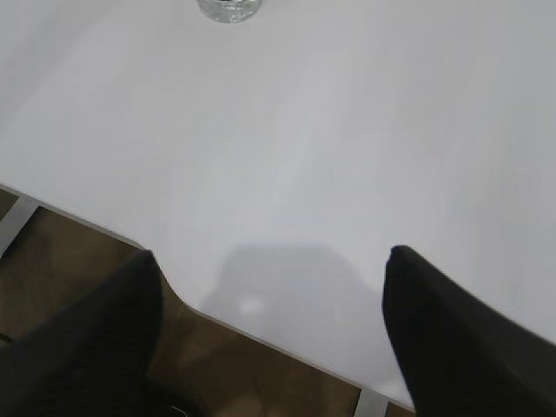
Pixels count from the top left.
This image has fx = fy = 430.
farther of point x=128, y=74 and point x=532, y=232: Point x=128, y=74
farther of point x=215, y=129 and point x=431, y=21: Point x=431, y=21
point x=225, y=114 range from camera: 31.9 cm
point x=438, y=147 depth value: 30.7 cm
lens-to-point x=490, y=90 distance: 33.1 cm
